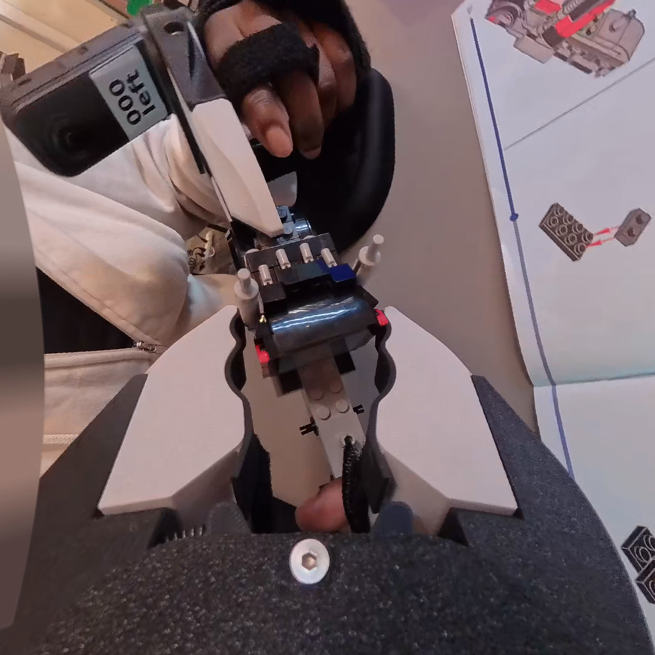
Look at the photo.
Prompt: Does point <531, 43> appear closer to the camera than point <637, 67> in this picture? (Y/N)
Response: N.

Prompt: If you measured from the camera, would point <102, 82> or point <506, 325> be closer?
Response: Point <506, 325>.

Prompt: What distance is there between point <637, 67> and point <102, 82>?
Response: Approximately 23.3 centimeters.

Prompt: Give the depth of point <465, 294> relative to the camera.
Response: Approximately 15.1 centimeters.

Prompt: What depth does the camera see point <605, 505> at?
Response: Approximately 10.4 centimeters.

